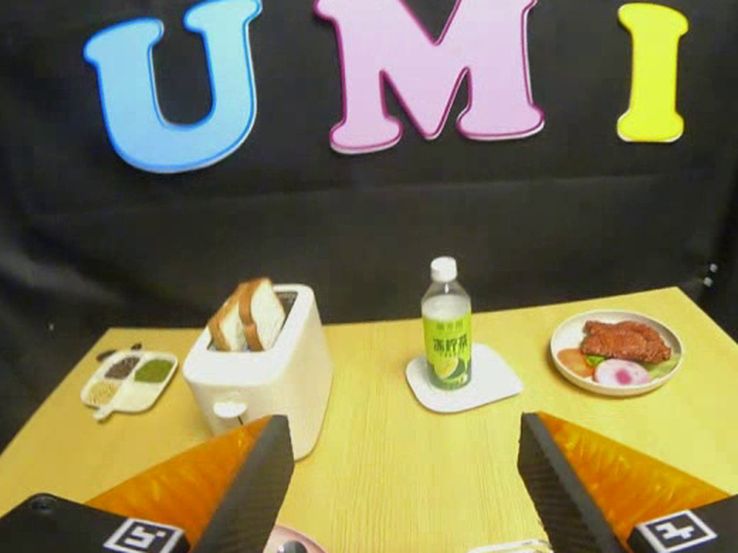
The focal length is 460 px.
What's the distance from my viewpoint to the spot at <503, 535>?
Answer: About 37.9 cm
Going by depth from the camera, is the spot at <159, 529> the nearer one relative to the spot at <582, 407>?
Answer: Yes
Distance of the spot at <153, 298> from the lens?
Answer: About 89.3 cm
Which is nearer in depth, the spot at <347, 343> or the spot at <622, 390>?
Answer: The spot at <622, 390>
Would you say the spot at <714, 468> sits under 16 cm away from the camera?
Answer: No
